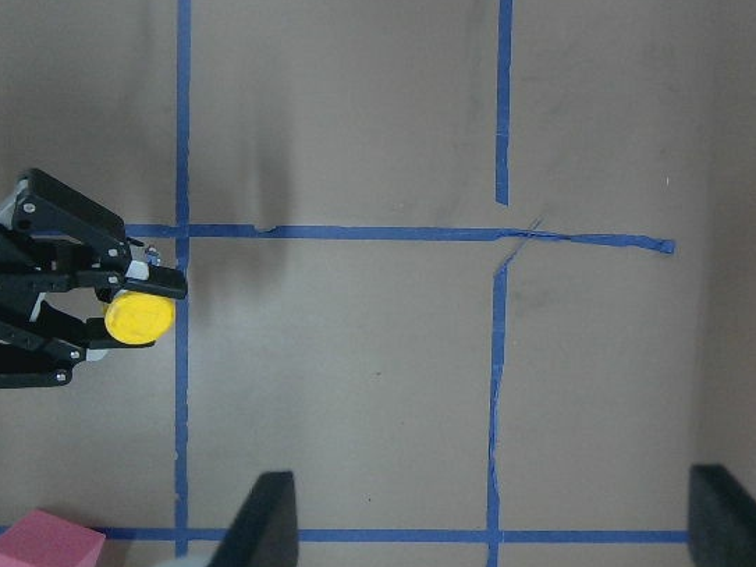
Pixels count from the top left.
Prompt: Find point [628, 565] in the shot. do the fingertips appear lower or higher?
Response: higher

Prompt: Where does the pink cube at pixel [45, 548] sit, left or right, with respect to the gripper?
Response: left

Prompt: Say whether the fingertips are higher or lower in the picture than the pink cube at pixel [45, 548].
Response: higher

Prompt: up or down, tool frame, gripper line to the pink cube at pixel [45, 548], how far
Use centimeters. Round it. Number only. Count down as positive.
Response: 19

